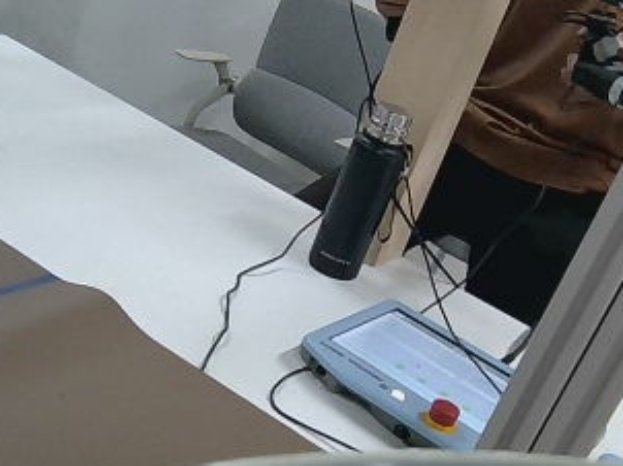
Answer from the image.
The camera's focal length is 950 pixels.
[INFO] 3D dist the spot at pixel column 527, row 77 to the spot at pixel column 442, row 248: 0.32 m
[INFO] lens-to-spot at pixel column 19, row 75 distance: 1.55 m
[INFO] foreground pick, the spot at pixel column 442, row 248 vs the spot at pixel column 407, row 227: The spot at pixel column 407, row 227
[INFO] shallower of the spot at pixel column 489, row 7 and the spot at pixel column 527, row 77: The spot at pixel column 489, row 7
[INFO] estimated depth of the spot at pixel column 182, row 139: 1.54 m
